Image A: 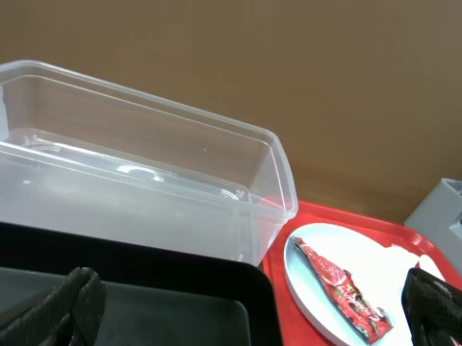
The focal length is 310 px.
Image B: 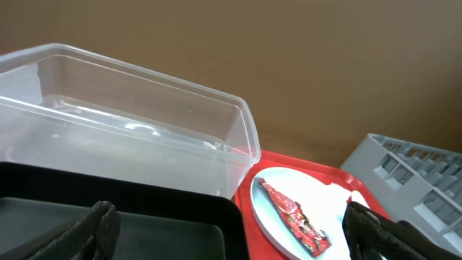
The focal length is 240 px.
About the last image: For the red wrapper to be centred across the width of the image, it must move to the left.
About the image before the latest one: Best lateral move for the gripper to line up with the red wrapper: right.
